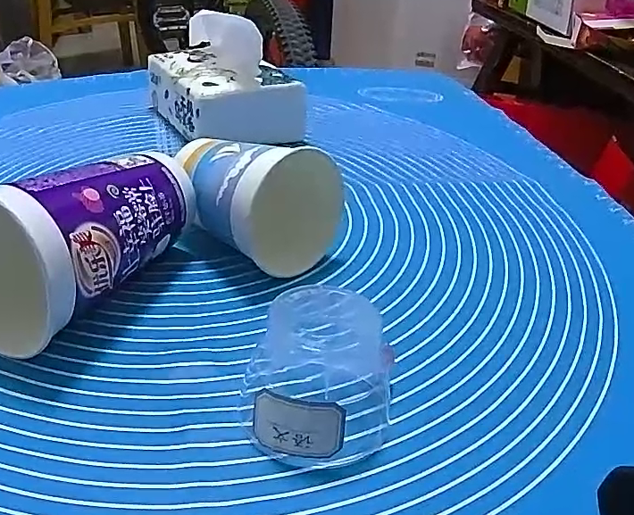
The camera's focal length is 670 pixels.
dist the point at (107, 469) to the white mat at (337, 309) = can't see any white mat
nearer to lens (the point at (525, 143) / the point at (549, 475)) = the point at (549, 475)
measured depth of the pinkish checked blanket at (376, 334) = not in the image
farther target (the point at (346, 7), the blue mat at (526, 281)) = the point at (346, 7)
